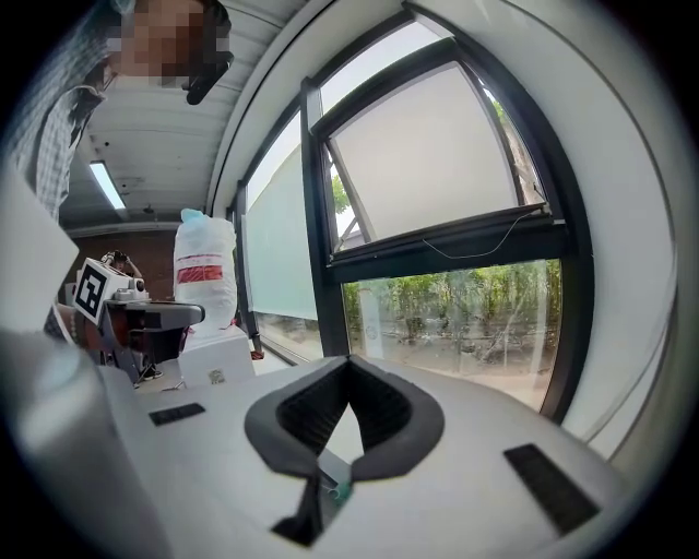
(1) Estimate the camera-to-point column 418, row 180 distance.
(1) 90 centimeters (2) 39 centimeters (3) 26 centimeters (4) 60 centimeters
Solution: (4)
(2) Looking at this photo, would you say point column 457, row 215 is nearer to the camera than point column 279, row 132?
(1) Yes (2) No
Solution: (1)
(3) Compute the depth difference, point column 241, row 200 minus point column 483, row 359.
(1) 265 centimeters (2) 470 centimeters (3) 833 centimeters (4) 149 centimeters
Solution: (4)
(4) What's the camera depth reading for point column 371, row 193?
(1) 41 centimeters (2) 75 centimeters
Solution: (2)
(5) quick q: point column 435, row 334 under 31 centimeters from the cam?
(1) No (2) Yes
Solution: (1)
